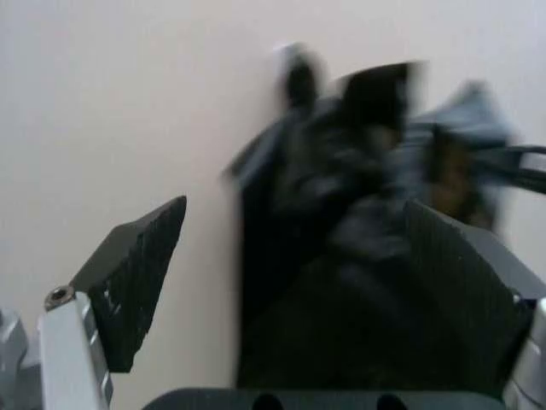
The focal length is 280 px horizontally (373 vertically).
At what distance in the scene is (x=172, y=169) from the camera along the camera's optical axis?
345 millimetres

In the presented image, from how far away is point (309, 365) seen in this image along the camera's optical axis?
31.2 cm

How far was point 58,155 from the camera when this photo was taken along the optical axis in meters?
0.296

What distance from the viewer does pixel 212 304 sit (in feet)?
1.130

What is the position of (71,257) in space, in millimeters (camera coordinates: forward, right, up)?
(289, -210, -40)

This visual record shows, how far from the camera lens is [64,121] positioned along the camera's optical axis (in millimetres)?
302

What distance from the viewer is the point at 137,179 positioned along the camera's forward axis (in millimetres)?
326

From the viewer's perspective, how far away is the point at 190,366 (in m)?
0.323

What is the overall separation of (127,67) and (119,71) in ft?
0.034

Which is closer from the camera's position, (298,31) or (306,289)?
(306,289)

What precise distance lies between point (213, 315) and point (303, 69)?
0.937 feet

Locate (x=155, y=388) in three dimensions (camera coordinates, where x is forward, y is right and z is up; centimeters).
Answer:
(30.5, -12.8, -15.1)

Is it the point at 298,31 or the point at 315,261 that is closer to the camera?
the point at 315,261

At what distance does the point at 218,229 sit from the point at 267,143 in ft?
0.355

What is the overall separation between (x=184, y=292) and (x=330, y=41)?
1.293 ft

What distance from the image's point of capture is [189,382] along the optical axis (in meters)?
0.321

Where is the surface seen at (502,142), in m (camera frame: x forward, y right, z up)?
(0.225, 0.190, 0.039)

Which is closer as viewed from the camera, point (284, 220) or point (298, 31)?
point (284, 220)

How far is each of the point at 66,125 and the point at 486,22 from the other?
0.921m

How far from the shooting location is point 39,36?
0.302 metres
